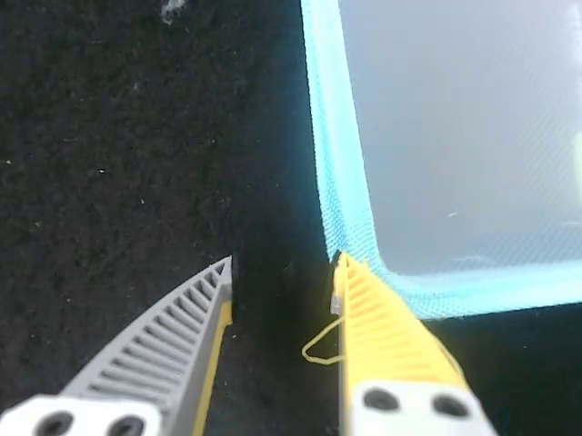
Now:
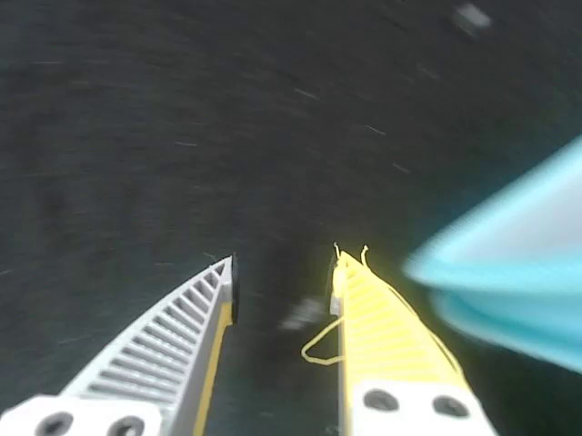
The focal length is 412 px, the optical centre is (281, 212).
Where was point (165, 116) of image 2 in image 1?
out of view
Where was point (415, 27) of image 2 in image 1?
[84, 42]
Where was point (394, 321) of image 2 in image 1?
on the gripper
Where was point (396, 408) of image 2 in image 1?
on the gripper
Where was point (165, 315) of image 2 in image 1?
on the gripper
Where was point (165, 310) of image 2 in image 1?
on the gripper
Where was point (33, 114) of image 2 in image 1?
out of view
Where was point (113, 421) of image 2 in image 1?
on the gripper
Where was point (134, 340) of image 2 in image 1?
on the gripper
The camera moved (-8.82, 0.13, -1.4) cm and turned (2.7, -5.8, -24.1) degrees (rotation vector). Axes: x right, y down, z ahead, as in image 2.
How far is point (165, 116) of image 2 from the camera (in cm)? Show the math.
Match in image 1: out of view, so can't triangulate
Estimated depth ≈ 17.2 cm
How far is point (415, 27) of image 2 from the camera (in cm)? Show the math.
Match in image 1: (84, 42)
Lens distortion: small
With the camera's turn undone = (84, 42) rotated by (-2.7, 5.8, 24.1) degrees = (212, 16)
Disparity in x = 212 − 415 = -203 px
Pixels from centre = 212 − 281 = -69 px
Depth = (focal length × move right − pixels from centre × move ahead) / disparity = (412 × (-8.82) − (-69) × (-1.4)) / (-203) = (-3633.84 − 96.6) / (-203) = -3730.44 / (-203) = 18.4 cm
